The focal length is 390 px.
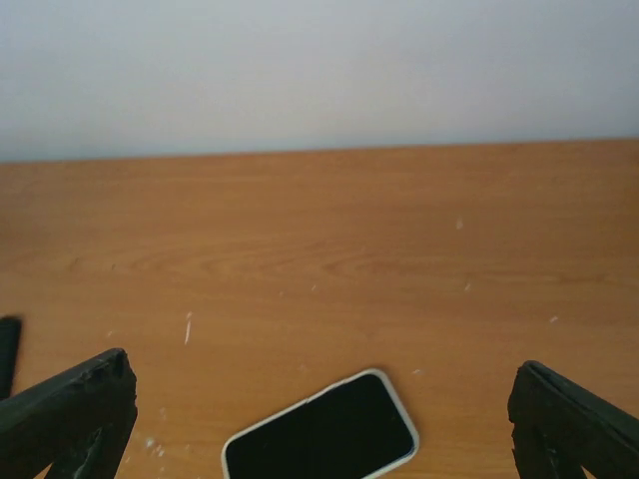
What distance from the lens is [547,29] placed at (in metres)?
0.378

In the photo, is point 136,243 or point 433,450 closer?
point 433,450

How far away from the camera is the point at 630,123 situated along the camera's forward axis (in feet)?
1.456

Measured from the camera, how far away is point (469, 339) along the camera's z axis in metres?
0.350

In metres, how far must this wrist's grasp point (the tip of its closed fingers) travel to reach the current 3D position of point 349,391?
0.258

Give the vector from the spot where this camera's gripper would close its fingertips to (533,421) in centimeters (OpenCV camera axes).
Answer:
(4.6, 0.8, -1.1)

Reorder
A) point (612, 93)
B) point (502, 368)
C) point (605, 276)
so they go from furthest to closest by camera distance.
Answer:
point (612, 93)
point (605, 276)
point (502, 368)

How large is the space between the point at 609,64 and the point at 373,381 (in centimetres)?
39.6

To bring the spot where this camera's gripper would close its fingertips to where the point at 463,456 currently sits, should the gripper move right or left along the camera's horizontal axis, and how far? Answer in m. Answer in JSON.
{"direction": "right", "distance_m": 0.110}

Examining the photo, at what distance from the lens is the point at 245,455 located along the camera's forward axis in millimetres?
316

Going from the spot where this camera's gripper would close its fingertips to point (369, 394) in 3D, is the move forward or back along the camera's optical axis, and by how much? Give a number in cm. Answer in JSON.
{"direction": "forward", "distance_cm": 23.2}

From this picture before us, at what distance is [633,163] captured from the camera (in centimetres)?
43.3

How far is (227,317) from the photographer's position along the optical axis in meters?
0.409

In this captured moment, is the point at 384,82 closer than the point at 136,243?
Yes

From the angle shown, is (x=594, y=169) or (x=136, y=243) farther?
(x=136, y=243)

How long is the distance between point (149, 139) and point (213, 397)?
1.319ft

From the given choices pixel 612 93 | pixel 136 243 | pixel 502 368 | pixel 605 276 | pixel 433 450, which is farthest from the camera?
pixel 136 243

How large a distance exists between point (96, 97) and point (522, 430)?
61.5cm

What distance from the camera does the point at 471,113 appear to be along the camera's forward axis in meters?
0.465

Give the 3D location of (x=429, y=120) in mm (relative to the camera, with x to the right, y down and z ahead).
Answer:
(137, -145, 481)

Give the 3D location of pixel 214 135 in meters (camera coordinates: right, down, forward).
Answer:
(-0.150, -0.146, 0.557)

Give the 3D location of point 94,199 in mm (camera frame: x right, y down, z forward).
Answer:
(-329, -56, 567)

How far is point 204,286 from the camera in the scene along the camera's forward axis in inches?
17.24

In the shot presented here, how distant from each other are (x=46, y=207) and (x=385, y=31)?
534 mm

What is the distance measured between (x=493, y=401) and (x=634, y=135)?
0.370 meters

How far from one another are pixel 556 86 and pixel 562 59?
3.1 centimetres

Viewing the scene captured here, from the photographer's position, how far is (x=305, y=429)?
0.320 metres
